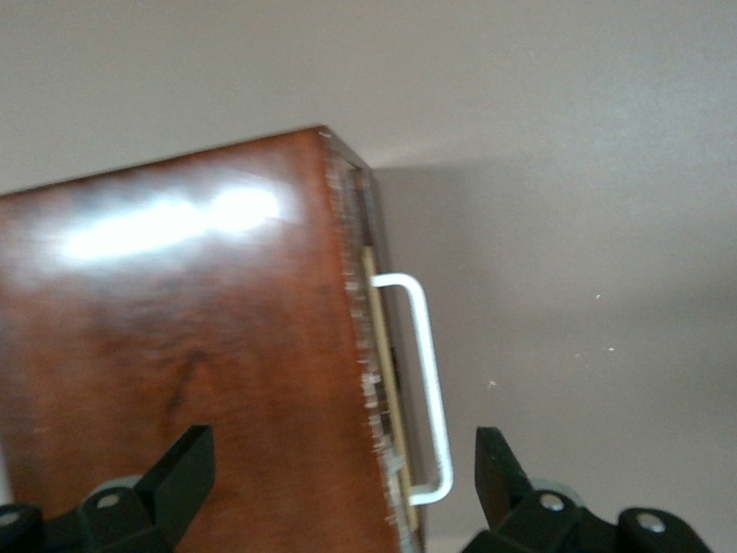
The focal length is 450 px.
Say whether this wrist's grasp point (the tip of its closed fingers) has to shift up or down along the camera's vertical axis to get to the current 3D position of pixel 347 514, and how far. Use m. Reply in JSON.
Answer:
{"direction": "down", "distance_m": 0.077}

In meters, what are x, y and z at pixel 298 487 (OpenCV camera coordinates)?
(-0.044, 0.124, 0.267)

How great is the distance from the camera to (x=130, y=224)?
0.852 feet

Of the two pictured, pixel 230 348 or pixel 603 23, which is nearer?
pixel 230 348

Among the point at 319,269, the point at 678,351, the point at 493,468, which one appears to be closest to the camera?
the point at 493,468

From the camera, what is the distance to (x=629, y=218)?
16.60 inches

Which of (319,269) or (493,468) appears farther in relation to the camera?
(319,269)

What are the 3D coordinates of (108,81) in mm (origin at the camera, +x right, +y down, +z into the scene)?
(-279, -212, 469)

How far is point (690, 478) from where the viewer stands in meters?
0.444

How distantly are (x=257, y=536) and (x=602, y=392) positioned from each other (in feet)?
1.149

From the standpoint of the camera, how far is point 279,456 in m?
0.266

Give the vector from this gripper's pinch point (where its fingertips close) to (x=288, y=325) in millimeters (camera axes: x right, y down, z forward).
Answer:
(-37, -37, 90)

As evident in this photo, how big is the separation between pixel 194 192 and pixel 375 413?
163 millimetres

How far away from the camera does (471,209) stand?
0.440 m

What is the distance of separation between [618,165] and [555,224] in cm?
7.8

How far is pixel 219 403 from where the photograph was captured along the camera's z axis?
0.874 ft

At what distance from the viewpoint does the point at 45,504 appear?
29.3cm

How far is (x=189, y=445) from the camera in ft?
0.434

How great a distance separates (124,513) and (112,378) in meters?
0.204

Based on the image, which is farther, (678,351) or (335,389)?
(678,351)

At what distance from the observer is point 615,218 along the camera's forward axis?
42.3 cm

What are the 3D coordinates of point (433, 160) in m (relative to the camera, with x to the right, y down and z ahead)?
(0.060, -0.119, 0.439)

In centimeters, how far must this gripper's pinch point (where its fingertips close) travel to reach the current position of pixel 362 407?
9.1

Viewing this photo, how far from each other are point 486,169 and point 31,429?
1.365 feet

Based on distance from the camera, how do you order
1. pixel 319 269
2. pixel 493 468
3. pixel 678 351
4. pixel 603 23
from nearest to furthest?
pixel 493 468 < pixel 319 269 < pixel 603 23 < pixel 678 351

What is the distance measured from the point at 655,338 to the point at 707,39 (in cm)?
27.3

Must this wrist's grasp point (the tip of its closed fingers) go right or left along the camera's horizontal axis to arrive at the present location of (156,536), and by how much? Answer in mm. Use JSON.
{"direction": "left", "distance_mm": 31}
